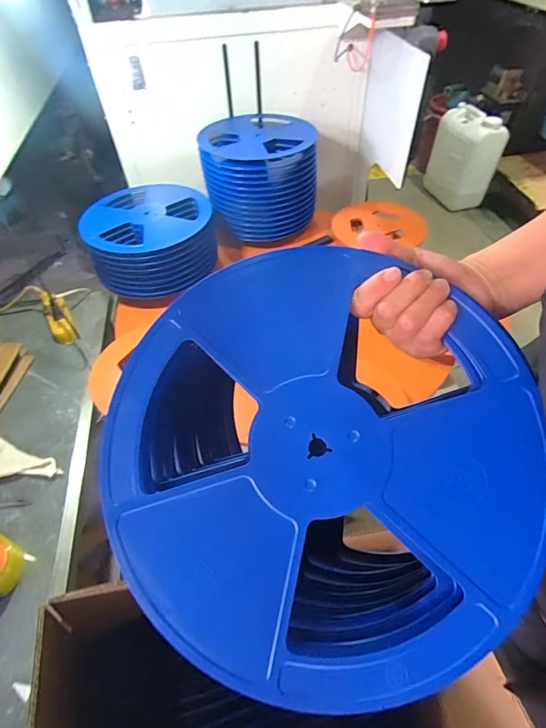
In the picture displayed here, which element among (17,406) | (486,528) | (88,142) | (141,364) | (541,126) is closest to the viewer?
(486,528)

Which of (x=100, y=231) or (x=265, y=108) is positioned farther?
(x=265, y=108)

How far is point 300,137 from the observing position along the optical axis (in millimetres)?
989

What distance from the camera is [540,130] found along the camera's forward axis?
2113mm

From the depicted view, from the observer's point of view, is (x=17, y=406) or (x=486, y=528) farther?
(x=17, y=406)

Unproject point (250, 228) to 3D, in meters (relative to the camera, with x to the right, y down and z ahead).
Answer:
(-0.061, -0.364, 1.051)

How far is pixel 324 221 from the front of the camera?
114.6cm

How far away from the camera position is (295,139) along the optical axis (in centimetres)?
99.1

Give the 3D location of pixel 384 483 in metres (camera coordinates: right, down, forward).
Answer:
(0.079, 0.085, 0.276)

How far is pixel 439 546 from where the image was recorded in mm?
268

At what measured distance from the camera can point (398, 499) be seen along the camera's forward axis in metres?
0.277

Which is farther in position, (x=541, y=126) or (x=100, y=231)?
(x=541, y=126)

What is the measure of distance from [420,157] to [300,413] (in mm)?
2420

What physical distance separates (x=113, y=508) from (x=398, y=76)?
131.0 centimetres

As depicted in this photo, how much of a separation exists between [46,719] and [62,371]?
632mm

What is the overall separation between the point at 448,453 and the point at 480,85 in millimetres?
2591

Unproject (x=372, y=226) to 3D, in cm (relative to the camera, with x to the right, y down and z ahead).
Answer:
(30.4, -42.0, 119.2)

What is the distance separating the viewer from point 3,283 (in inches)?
68.82

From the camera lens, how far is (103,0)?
1.067 meters

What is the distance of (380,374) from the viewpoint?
0.823 metres

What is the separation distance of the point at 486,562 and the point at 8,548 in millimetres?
739

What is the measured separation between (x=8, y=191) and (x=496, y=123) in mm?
2123

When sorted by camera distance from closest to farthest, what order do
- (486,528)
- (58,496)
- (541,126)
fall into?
(486,528) < (58,496) < (541,126)
